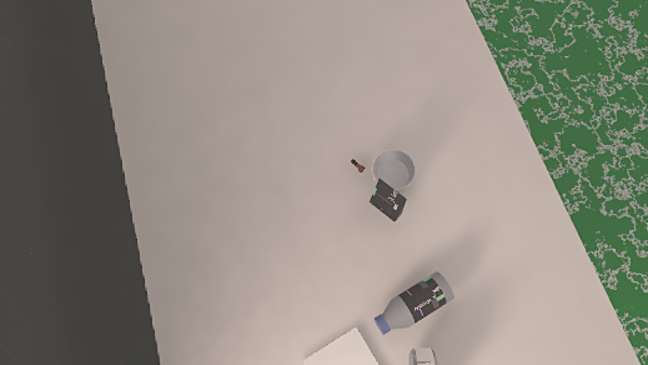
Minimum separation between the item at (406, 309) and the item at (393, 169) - 15.0 cm
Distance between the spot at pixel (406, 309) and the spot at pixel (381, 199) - 18.9 cm
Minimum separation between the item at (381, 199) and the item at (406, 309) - 11.2 cm
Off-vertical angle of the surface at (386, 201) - 14 degrees
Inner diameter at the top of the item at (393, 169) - 7.3 cm
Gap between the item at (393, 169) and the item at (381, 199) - 0.7 cm
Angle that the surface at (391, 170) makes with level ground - 0 degrees
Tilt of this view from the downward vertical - 20 degrees
